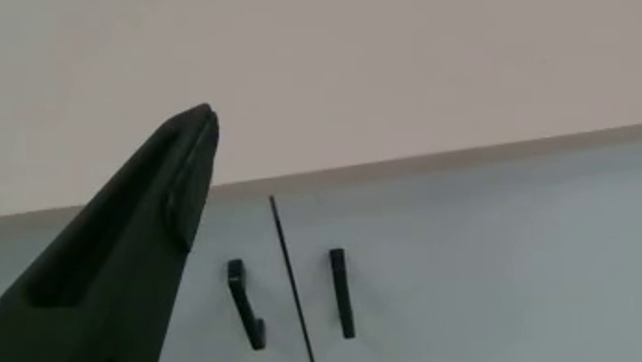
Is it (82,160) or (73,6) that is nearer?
(82,160)

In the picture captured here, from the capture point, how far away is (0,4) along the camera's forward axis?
2.081 ft

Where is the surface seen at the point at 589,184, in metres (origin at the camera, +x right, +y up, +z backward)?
(0.201, -0.003, -0.433)

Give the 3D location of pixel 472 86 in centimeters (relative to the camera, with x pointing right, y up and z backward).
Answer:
(11.5, 7.2, -44.9)

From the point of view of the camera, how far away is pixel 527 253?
48.9cm

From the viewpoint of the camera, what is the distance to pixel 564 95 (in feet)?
1.398

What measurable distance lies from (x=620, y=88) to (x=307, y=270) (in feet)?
0.924

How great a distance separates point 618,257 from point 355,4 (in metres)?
0.325

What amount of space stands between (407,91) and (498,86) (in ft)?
0.227

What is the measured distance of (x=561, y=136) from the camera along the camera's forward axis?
400 millimetres

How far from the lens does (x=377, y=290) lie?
0.520 metres

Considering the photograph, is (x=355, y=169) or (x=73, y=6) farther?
(x=73, y=6)

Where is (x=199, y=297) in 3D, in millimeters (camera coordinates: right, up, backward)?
(-97, -95, -527)

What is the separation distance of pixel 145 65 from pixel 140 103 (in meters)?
0.049

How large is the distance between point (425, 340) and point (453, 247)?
13.8 cm

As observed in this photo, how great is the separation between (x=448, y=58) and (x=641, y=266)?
252 mm

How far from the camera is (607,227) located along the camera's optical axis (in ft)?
1.537

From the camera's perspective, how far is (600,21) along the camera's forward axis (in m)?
0.485

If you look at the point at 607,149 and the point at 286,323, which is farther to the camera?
the point at 286,323

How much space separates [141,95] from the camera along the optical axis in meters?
0.499

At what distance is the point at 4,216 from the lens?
432 mm
